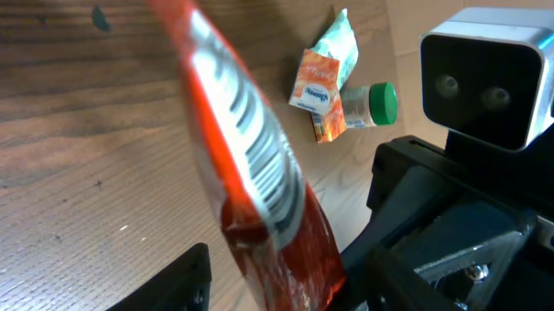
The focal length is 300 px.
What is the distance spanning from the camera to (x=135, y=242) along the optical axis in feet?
0.709

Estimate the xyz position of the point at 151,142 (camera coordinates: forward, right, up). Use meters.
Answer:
(0.228, -0.095, 0.010)

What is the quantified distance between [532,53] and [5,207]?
240mm

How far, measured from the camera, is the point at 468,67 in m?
0.104

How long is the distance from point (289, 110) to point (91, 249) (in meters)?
0.262

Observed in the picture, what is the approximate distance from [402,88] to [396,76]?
2.28 inches

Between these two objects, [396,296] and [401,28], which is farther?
[401,28]

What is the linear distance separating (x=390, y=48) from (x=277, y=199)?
2.692 ft

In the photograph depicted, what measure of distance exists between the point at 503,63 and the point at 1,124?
0.753ft

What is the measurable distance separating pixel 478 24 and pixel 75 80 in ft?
0.707

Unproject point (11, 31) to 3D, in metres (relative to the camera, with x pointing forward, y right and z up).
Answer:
(0.164, -0.145, 0.068)

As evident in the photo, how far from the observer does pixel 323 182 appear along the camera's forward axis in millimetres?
452

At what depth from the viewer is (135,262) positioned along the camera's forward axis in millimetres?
215

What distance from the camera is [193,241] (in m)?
0.257

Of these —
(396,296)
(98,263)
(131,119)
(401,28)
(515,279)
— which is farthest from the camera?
(401,28)

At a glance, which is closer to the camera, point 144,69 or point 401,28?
point 144,69

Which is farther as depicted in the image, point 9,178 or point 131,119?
point 131,119

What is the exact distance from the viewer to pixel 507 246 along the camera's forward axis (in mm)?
101

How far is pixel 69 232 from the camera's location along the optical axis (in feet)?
0.601

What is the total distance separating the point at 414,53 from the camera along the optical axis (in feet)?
2.651

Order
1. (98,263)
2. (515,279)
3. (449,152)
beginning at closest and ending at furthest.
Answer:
1. (515,279)
2. (449,152)
3. (98,263)

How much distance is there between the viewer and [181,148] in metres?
0.250

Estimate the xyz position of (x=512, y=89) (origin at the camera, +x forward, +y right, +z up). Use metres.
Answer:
(0.095, 0.078, 0.022)
